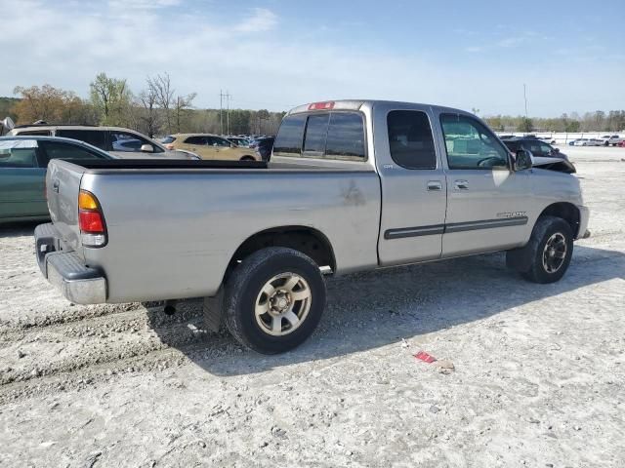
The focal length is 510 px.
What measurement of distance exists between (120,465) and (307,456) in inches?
37.5

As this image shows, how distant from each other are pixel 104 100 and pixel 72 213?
73.2 metres

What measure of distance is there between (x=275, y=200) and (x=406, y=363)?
1.55 meters

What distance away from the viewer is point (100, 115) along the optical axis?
69.9 meters

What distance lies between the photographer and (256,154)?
21062mm

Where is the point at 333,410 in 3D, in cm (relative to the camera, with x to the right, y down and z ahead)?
(13, 109, 316)

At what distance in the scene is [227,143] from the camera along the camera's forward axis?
2167 cm

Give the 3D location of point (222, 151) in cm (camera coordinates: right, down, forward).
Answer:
(-372, -339, 2109)

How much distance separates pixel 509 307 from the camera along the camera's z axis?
5066 millimetres

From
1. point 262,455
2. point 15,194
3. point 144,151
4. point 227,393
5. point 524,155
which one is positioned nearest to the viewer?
point 262,455

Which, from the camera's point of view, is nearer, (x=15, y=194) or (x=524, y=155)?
(x=524, y=155)

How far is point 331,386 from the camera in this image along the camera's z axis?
3.45 meters

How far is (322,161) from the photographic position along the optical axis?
4906mm

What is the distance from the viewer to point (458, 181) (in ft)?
15.6

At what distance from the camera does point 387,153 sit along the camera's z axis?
14.3 feet

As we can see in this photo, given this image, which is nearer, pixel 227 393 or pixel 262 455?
pixel 262 455

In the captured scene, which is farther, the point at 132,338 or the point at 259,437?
the point at 132,338

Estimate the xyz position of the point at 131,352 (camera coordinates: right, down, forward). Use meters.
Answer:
(-1.38, 0.91, 3.91)

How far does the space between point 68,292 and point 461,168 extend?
11.5ft

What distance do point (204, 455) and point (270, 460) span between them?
0.35 meters

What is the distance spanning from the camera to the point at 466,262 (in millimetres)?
6852

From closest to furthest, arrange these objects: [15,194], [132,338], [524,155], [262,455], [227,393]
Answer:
[262,455], [227,393], [132,338], [524,155], [15,194]

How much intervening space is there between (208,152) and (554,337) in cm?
1824
